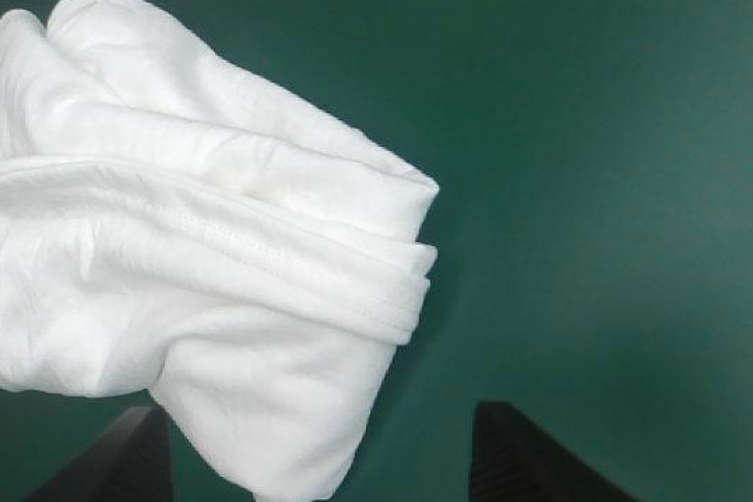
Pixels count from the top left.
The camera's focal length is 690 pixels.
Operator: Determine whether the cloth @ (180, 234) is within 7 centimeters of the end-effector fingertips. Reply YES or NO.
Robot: NO
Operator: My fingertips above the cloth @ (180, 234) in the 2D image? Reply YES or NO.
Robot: NO
